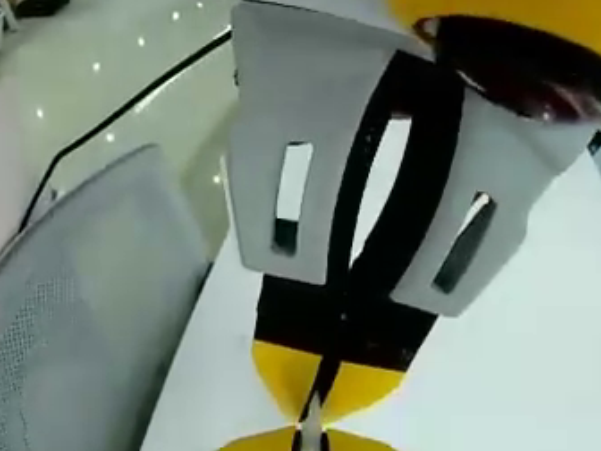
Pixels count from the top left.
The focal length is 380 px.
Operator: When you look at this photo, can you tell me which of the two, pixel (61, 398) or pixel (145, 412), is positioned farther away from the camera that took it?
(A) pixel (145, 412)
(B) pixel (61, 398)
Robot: (A)
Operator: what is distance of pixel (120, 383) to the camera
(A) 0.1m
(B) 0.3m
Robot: (B)
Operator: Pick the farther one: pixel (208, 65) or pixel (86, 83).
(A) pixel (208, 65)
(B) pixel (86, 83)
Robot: (A)
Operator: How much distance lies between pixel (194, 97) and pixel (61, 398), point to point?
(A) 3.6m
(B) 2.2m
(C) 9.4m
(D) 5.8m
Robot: (B)
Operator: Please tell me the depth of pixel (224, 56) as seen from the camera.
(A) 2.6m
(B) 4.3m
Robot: (A)
